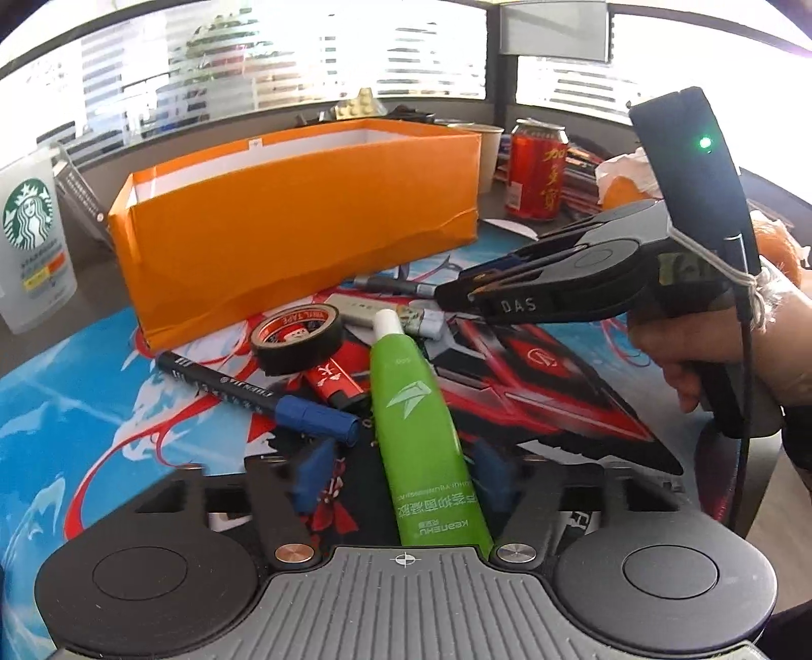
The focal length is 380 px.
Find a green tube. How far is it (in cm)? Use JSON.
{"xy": [435, 502], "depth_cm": 12.1}
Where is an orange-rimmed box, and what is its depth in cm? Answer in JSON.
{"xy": [224, 234], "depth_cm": 20.8}
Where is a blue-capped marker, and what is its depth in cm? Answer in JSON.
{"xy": [294, 413], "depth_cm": 17.1}
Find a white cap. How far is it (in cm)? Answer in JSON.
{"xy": [384, 322], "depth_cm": 21.4}
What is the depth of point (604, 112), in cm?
47.5
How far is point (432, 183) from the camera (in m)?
0.278
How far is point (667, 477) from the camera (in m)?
0.149
